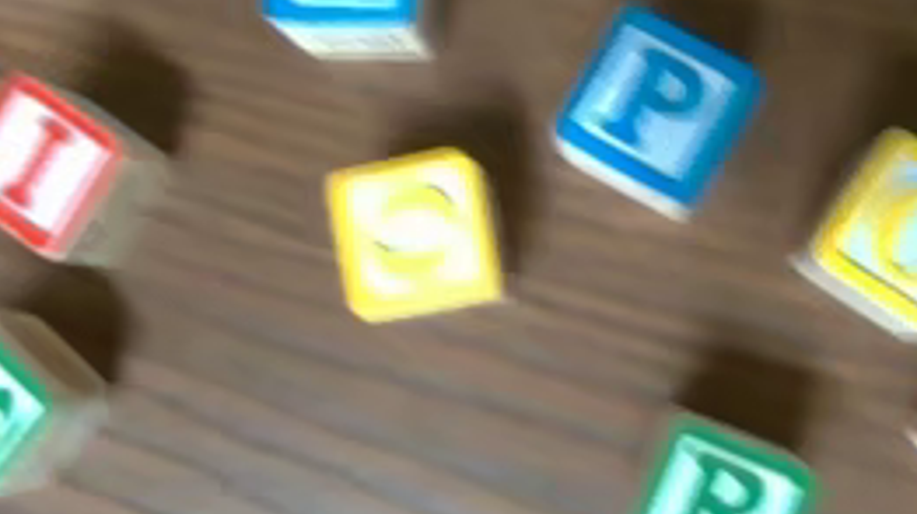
(1) Tracing a straight line with your finger from the yellowish cube at (411,204) toward the green-lettered cube at (729,501), do you move left or right?
Solution: right
(2) Counting objects from the left edge of the photo, would the green-lettered cube at (729,501) be counted before the yellowish cube at (411,204)?
Solution: no
(3) Suppose the image is a map with north at the bottom. Is the yellowish cube at (411,204) north of the green-lettered cube at (729,501)?
Solution: no
